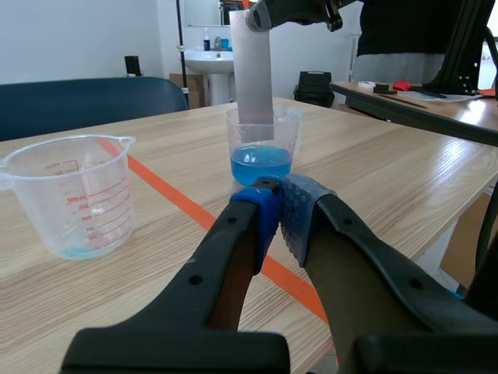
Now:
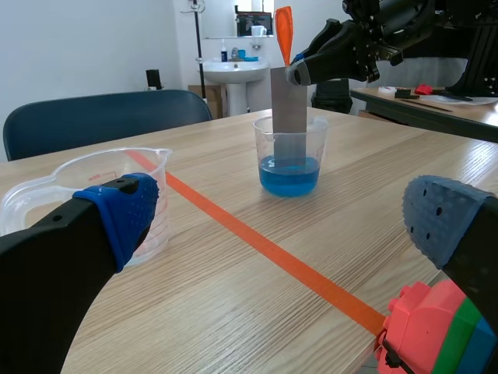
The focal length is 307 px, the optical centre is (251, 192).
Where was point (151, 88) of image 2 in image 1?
[130, 75]
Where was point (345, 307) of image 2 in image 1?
[307, 300]
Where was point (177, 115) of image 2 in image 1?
[153, 104]
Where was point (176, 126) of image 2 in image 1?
[151, 115]
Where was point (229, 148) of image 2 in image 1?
[204, 138]
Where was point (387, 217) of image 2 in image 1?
[357, 211]
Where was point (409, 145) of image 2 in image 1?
[384, 139]
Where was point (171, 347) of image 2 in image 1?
hidden
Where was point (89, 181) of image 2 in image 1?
[47, 170]
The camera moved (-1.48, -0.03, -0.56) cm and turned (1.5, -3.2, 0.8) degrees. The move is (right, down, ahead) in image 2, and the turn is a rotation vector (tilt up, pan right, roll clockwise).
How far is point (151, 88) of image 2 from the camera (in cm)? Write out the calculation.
Match in image 1: (130, 75)
Lens distortion: small
Without the rotation = (130, 75) rotated by (-1.5, 3.2, -0.8) degrees = (149, 88)
Shift in x = 149 − 151 = -2 px, too small to triangulate
Depth by eye ≈ 190.4 cm
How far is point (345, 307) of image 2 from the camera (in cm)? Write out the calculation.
Match in image 1: (307, 300)
Lens distortion: small
Without the rotation = (307, 300) rotated by (-1.5, 3.2, -0.8) degrees = (327, 310)
Shift in x = 327 − 345 = -18 px
Pixels from centre = 327 − 251 = 76 px
Depth = (focal length × move right − pixels from centre × move ahead) ÷ shift = (307 × (-1.48) − 76 × (-0.56)) ÷ (-18) = (-454.36 − (-42.56)) ÷ (-18) = -411.8 ÷ (-18) = 22.9 cm
